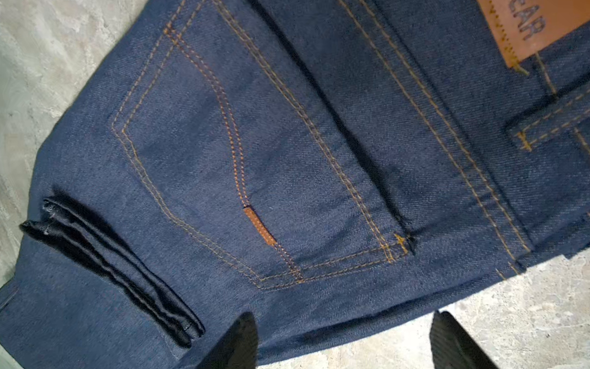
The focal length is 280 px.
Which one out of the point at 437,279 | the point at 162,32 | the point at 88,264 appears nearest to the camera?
the point at 437,279

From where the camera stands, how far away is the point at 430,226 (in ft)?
0.46

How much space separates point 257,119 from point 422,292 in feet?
0.43

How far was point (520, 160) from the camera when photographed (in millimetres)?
112

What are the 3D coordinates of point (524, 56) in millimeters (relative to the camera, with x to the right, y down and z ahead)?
(92, -48, 99)

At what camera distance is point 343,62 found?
13.1cm

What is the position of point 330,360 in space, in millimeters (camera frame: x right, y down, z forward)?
(30, 128, 226)

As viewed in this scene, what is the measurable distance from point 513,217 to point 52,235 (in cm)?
35.7

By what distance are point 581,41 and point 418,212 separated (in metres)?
0.09

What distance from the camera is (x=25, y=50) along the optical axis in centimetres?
24.9

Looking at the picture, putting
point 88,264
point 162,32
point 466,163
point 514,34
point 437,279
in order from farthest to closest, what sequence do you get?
point 88,264
point 162,32
point 437,279
point 466,163
point 514,34

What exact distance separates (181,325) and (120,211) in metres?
0.11

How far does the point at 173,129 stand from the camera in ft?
0.63

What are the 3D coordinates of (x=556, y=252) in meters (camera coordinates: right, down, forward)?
(0.120, 0.029, 0.115)

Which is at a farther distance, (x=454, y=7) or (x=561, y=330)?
(x=561, y=330)

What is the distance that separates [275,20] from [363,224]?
109 millimetres

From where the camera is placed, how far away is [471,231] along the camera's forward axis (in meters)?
0.13

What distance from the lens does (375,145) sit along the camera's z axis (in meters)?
0.14

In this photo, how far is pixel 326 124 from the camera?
0.14 metres

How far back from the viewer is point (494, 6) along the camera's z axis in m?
0.10

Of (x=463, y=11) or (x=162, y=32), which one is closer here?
(x=463, y=11)

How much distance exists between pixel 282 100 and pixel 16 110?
27.2 centimetres

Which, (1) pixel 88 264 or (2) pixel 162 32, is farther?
(1) pixel 88 264
